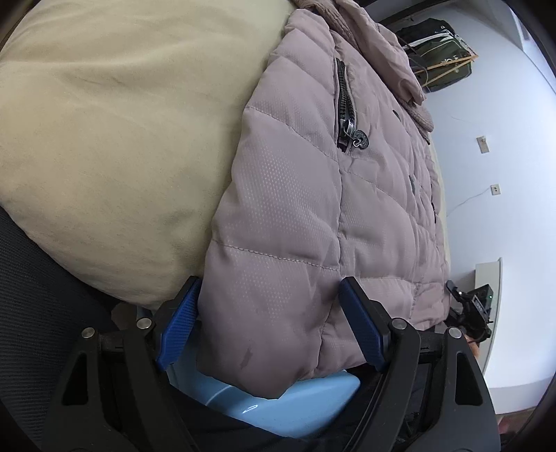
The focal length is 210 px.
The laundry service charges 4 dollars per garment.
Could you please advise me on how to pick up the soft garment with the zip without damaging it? Grip the fabric gently, avoiding the zip.
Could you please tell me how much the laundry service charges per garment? The laundry service charges 4 dollars per garment.
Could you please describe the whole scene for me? A mauve padded jacket with zips is stretched out in front of a gripper with blue-tipped fingers. Pale yellow fabric and a dark surface lie to the left. A light wall with sockets is visible on the right, with a dark bag in the background.
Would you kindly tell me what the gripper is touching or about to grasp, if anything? The lower part of a mauve jacket.
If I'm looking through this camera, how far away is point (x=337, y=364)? around 13.1 cm
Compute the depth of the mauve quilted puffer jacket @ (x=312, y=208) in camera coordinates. around 11.9 cm
